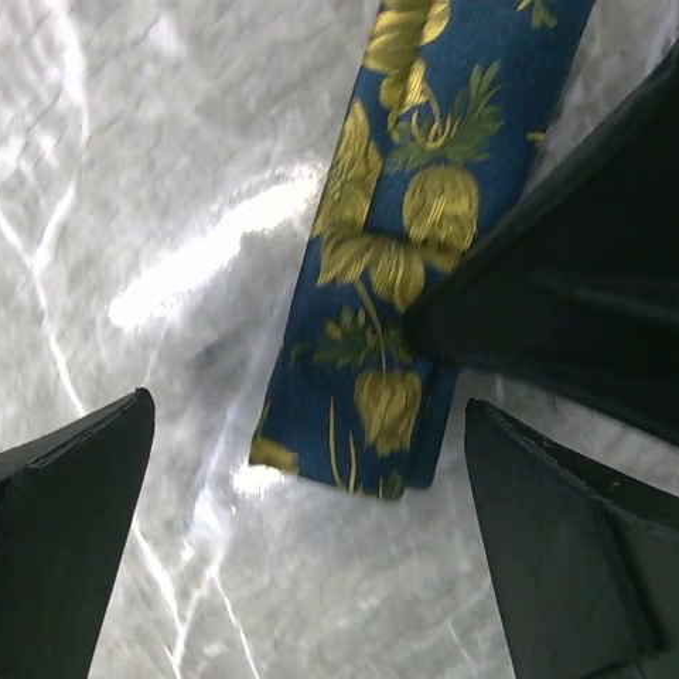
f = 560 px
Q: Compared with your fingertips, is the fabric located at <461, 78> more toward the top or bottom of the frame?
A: top
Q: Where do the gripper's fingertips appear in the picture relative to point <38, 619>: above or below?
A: above
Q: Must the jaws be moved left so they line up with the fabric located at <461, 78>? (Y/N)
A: N
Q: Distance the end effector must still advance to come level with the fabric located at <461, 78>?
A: 46 millimetres
